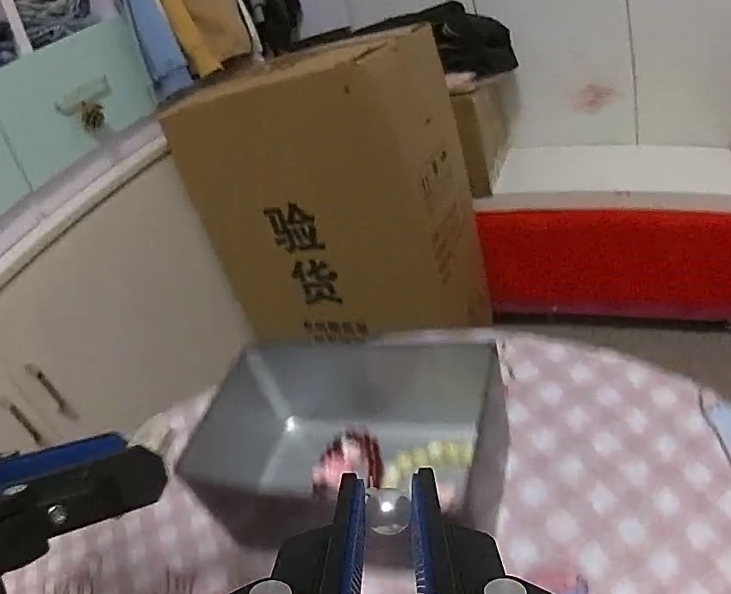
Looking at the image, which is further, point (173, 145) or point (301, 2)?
point (301, 2)

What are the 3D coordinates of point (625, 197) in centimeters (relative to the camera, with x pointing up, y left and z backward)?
(24.0, -58.3, -109.5)

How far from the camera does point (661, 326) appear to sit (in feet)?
4.07

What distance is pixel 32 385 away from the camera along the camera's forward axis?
27.95 inches

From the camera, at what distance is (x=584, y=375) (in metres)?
0.30

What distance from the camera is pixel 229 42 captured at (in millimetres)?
1056

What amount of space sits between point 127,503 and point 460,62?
117.9cm

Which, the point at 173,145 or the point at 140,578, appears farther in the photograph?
the point at 173,145

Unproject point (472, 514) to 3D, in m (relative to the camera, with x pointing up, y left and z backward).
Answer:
(-0.082, -0.041, -0.189)

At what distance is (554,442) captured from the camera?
0.27m

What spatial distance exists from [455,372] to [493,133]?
3.687 ft

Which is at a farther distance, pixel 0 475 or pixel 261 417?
pixel 261 417

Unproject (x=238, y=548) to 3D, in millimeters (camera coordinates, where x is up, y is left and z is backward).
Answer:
(-138, 72, -267)

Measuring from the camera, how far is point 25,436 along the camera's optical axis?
0.69 m

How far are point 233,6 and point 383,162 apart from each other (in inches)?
24.22

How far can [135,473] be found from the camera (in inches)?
5.64

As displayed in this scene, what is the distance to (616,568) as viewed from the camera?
198mm

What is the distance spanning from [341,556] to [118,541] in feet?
0.92

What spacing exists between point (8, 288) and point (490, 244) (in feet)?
3.32

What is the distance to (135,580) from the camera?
10.37 inches

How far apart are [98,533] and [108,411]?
60.9 centimetres

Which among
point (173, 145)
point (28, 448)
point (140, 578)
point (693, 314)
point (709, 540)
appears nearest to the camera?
point (709, 540)

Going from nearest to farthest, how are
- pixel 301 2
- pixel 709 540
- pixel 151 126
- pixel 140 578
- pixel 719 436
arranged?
pixel 709 540
pixel 719 436
pixel 140 578
pixel 151 126
pixel 301 2
